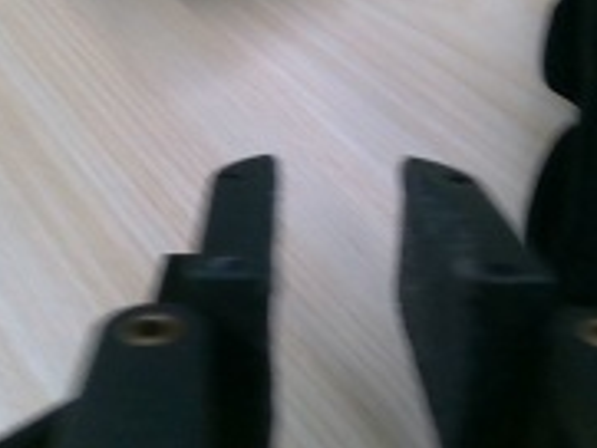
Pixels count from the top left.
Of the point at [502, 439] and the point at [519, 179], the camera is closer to the point at [502, 439].
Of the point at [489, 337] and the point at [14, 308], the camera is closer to the point at [489, 337].
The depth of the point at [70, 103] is 168 mm.
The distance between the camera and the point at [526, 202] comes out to 153 mm.
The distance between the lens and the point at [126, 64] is 173 mm.
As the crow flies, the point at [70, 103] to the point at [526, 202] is 106 mm.
